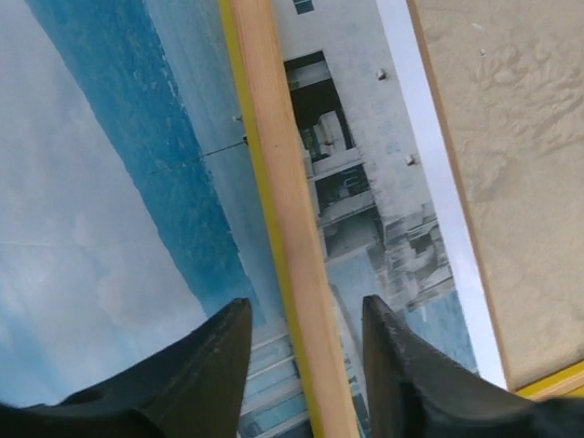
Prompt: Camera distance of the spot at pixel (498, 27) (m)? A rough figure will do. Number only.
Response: 0.23

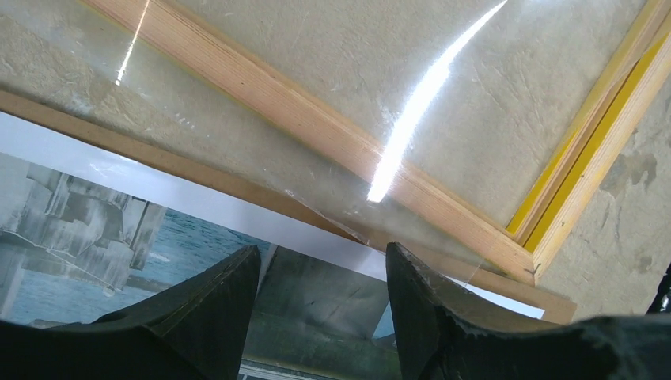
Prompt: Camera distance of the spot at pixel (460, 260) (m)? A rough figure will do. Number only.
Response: 0.19

